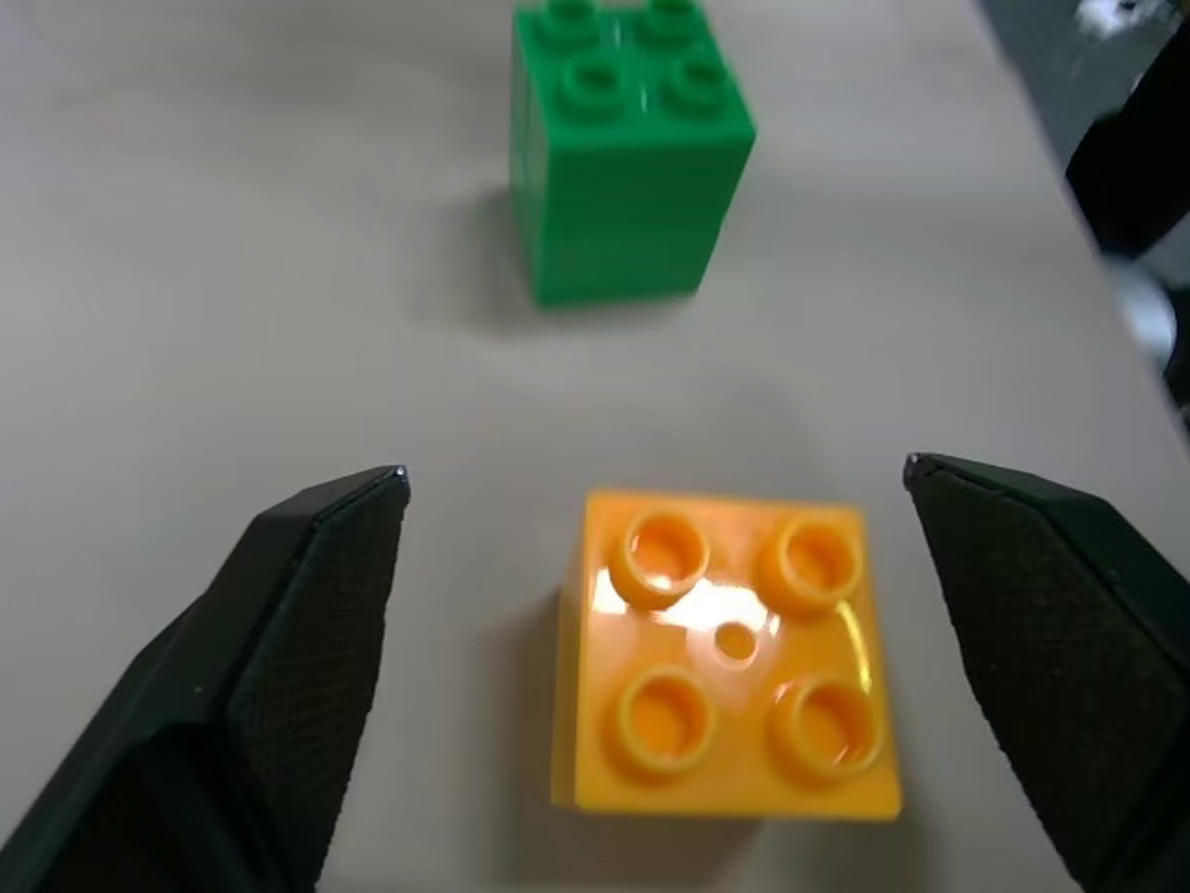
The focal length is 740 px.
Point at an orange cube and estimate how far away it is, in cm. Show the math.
Location: (720, 679)
Opposite edges: (725, 813), (736, 501)
Span in the image = √((736 − 725)² + (813 − 501)²) = 312 px
Actual span ≈ 3.3 cm
Depth = focal length × actual span ÷ span in the image = 740 × 3.3 ÷ 312 = 7.8 cm
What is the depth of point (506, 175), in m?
0.140
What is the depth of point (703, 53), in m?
0.109
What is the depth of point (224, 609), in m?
0.064
